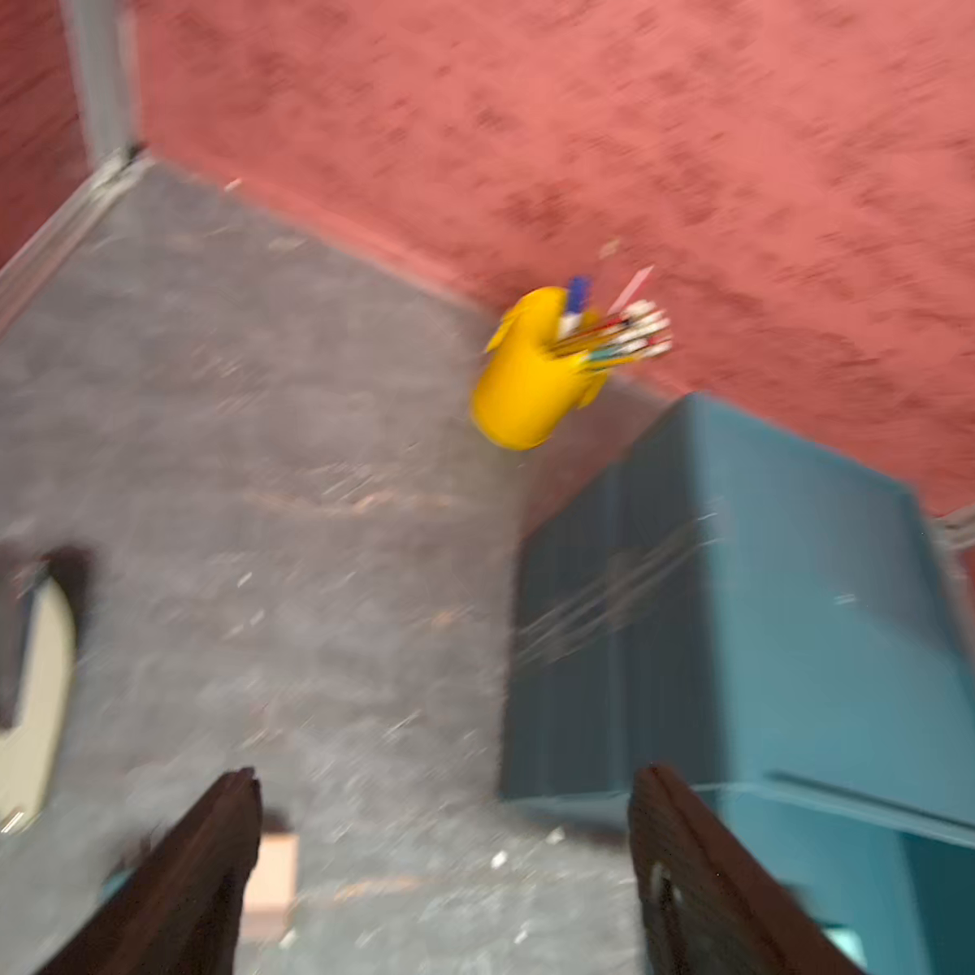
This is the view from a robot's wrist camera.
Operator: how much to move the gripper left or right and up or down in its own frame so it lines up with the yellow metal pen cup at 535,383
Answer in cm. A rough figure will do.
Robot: You'd move 8 centimeters to the right and 6 centimeters down.
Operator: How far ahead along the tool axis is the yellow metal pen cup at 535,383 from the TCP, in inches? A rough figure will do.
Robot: Close to 16 inches.
